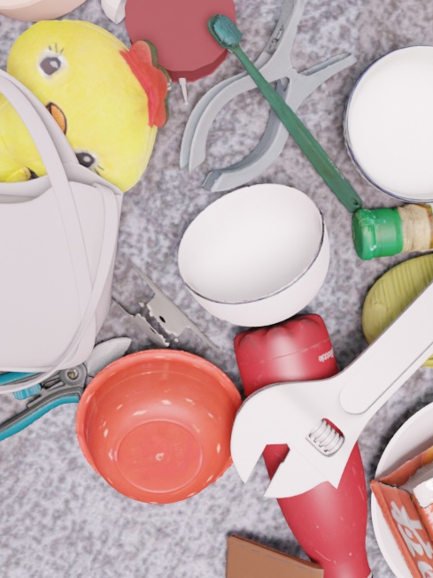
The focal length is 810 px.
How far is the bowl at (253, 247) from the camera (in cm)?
61.1
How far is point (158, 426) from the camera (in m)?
0.581
